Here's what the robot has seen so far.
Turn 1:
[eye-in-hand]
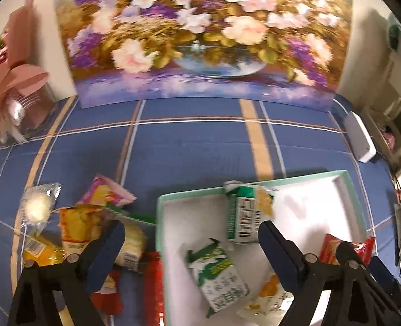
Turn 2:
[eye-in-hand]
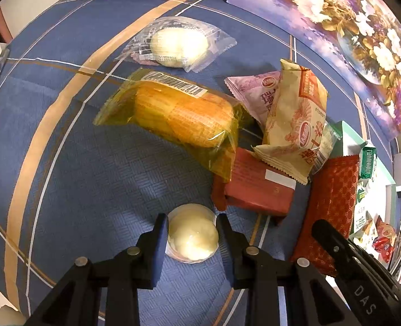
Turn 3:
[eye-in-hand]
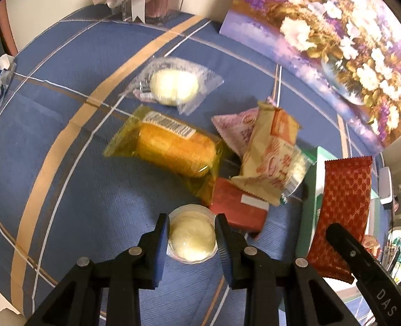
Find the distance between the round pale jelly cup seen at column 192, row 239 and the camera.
11 cm
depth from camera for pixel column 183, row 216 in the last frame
12 cm
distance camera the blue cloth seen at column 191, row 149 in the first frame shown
26 cm
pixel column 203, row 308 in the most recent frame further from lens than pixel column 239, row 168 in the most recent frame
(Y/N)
N
